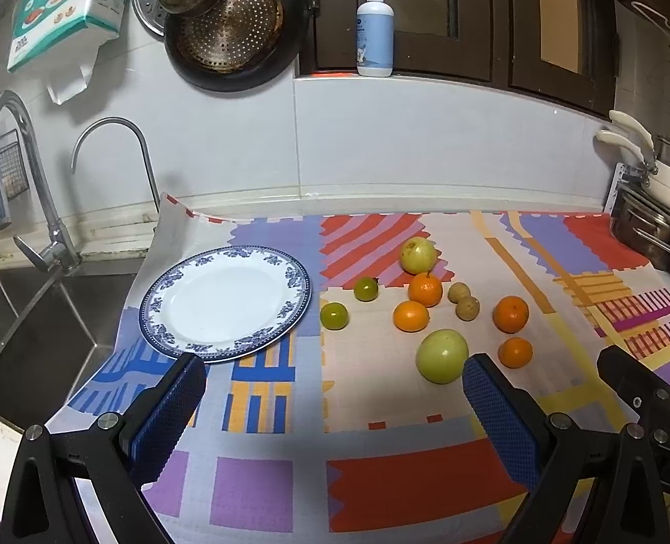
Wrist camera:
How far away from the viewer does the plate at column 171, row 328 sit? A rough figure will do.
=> 0.32 metres
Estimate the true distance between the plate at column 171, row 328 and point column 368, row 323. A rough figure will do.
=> 0.23 metres
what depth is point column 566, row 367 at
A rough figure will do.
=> 0.26 metres
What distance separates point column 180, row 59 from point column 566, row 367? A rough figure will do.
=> 0.66 metres
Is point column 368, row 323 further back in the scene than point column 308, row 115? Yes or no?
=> no
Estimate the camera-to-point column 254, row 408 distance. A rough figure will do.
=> 0.25 metres
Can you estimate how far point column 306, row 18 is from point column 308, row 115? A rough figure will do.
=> 0.16 metres
